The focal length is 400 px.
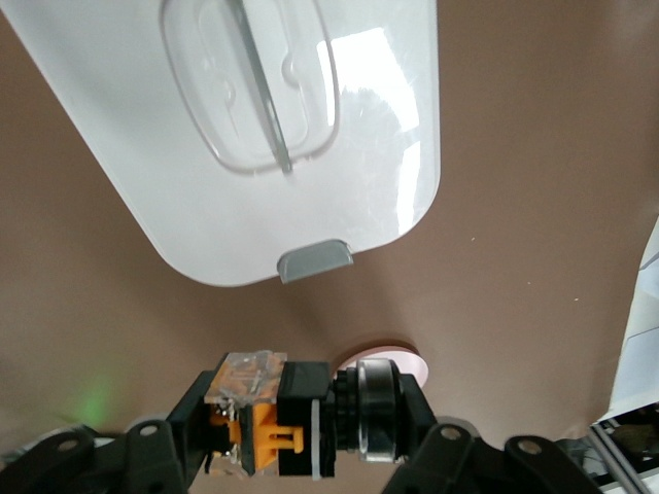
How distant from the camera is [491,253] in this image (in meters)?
0.601

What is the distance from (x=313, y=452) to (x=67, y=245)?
456mm

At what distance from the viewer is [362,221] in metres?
0.331

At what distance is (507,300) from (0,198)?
2.326 feet

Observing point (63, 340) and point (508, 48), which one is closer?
point (508, 48)

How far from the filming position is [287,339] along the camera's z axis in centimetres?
62.9

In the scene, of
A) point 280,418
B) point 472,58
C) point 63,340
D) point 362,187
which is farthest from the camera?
point 63,340

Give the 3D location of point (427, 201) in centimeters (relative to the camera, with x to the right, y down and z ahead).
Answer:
(7.9, -4.2, 33.1)

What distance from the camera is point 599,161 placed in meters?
0.535

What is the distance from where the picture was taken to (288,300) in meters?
0.579

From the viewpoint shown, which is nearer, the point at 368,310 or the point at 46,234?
the point at 46,234

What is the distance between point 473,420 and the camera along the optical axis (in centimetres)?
92.5

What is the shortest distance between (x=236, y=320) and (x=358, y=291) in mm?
185

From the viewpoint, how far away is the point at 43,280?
1.575ft

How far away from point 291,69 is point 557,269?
0.583 metres

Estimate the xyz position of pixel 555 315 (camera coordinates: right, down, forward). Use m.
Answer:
(0.412, 0.118, 0.732)

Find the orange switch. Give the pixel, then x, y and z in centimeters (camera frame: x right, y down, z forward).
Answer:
(270, 417), at (-2.0, 5.3, 12.8)

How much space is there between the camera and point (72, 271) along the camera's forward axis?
1.574 ft
